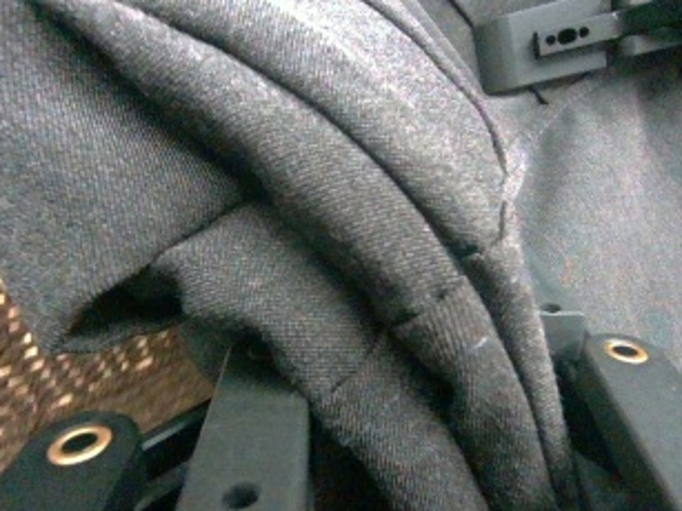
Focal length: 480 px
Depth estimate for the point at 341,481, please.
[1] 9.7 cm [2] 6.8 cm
2
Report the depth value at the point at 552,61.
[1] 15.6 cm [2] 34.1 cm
1
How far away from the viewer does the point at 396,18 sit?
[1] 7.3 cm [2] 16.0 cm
1
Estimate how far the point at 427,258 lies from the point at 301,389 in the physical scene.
2.5 cm
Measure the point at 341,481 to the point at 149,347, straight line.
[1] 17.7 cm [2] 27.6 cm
2
